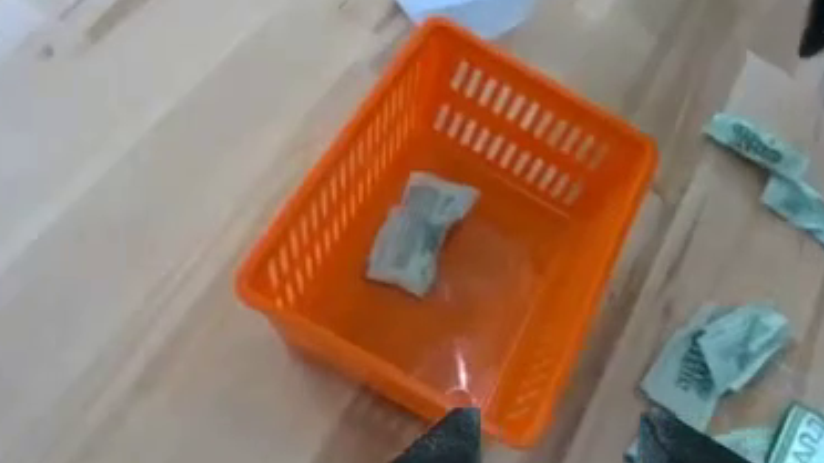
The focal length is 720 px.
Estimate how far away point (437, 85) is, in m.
0.31
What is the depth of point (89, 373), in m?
0.26
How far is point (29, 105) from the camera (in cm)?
28.8
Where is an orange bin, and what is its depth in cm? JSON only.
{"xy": [466, 118], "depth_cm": 32.4}
